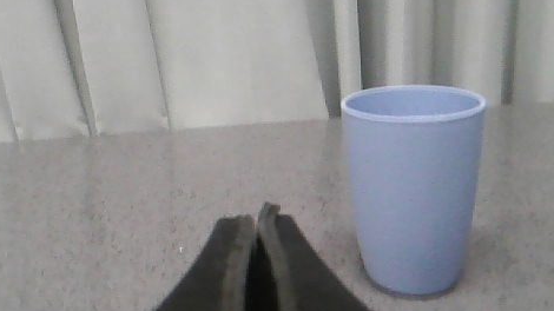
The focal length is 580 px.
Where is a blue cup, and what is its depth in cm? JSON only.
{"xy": [413, 137], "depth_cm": 29.0}
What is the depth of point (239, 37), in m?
0.679
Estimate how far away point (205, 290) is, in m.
0.087
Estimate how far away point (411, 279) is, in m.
0.325
